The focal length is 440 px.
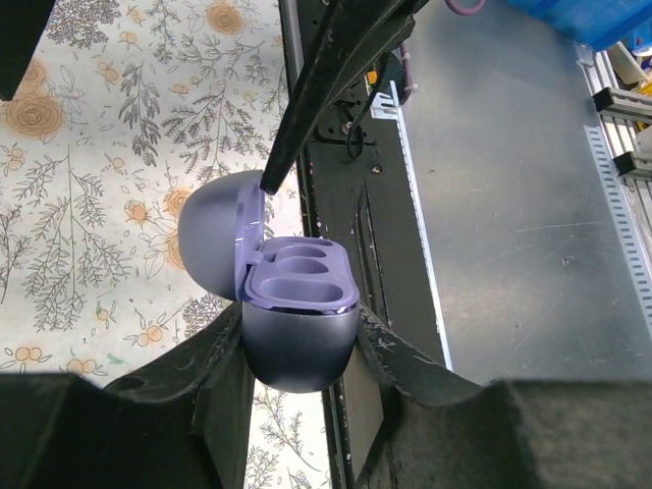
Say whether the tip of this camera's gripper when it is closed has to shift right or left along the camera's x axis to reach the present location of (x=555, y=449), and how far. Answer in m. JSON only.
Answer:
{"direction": "right", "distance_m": 0.026}

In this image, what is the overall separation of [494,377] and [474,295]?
88mm

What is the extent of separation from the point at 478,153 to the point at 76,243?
462mm

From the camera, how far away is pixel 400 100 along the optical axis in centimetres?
53.3

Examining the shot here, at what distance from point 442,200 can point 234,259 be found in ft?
1.45

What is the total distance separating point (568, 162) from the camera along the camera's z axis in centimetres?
63.3

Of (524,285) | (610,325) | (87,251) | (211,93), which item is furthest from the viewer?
(610,325)

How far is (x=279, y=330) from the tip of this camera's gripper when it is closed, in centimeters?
5.6

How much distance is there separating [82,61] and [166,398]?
0.42 m

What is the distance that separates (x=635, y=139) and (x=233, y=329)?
83.5cm

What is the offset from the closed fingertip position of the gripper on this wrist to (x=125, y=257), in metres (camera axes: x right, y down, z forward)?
(-0.156, -0.010, 0.203)

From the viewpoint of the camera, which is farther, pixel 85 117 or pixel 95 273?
pixel 85 117

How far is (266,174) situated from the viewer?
120mm

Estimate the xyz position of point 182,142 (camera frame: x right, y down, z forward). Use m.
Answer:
(-0.134, -0.096, 0.404)

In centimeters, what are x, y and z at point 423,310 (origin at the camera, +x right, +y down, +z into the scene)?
(9.9, 6.8, 45.4)

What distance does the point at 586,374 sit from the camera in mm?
524

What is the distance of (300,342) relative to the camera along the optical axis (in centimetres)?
9.4

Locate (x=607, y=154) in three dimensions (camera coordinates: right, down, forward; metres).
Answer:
(0.428, -0.137, 0.682)

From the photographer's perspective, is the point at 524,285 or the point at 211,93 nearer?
the point at 211,93

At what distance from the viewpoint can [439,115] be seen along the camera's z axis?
21.70 inches

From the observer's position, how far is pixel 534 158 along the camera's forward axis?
60.5 cm

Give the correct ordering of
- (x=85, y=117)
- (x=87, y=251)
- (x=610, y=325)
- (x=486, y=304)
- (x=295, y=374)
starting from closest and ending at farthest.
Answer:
(x=295, y=374)
(x=87, y=251)
(x=85, y=117)
(x=486, y=304)
(x=610, y=325)

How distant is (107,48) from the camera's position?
400 millimetres

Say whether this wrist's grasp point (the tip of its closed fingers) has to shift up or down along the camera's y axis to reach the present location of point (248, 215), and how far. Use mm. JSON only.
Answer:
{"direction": "up", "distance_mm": 28}

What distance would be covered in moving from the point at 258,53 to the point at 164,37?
97 millimetres

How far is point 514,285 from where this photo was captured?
0.52 meters

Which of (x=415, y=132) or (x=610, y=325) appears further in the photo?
(x=610, y=325)
